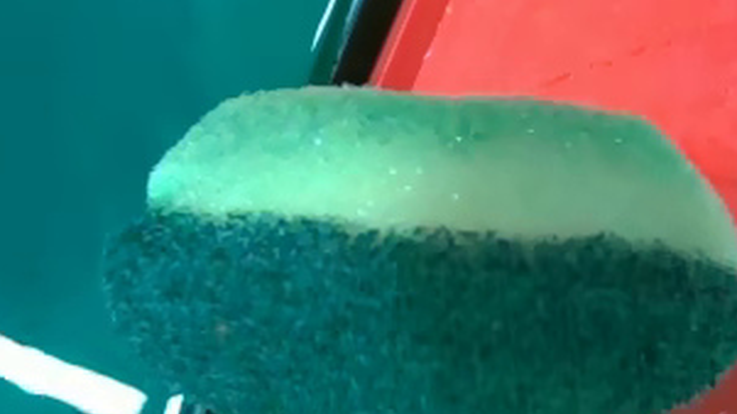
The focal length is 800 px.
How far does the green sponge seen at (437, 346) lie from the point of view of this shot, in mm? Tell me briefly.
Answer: Close to 67 mm.
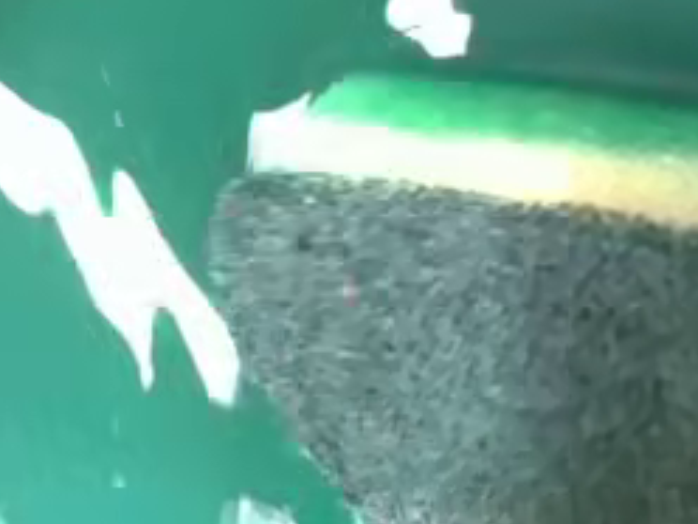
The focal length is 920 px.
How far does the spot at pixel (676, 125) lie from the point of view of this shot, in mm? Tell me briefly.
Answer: Close to 76 mm.
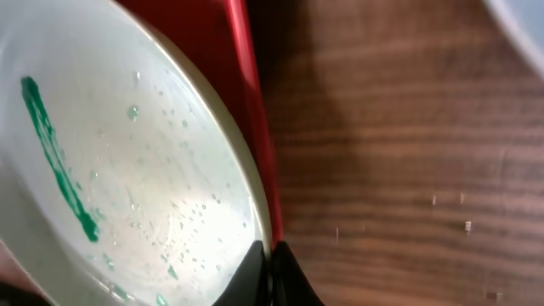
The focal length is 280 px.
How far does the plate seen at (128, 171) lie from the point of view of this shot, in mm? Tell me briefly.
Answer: Close to 122 mm.
